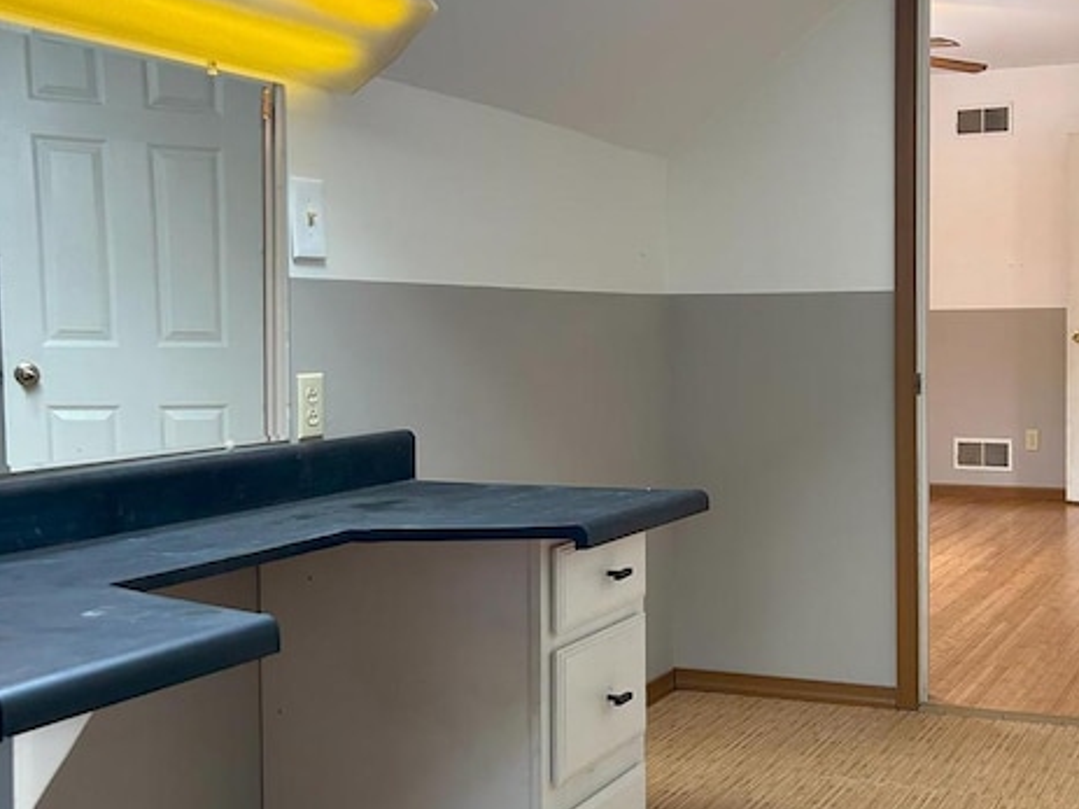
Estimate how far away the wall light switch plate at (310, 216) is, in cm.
260.4
